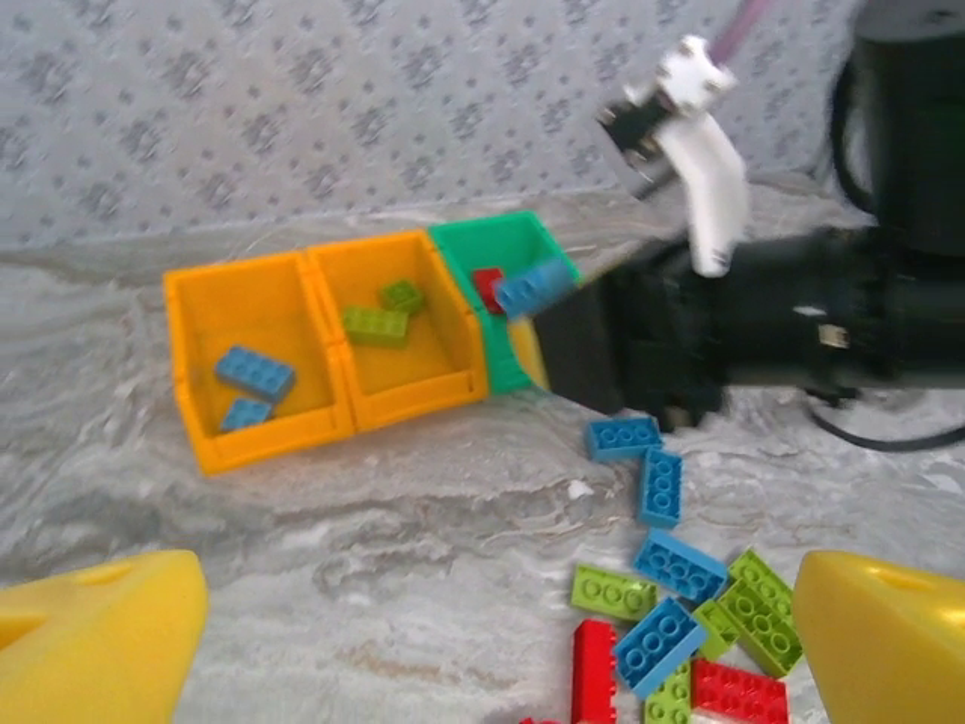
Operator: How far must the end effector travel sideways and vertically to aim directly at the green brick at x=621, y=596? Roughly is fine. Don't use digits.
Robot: nine centimetres to the right, then twenty-eight centimetres down
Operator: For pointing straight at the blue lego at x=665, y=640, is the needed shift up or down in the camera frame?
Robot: down
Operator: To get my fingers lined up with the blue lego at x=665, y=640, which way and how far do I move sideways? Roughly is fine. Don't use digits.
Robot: twelve centimetres to the right
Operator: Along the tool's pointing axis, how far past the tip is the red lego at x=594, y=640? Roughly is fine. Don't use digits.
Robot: twenty-one centimetres
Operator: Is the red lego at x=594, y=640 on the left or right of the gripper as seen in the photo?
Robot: right
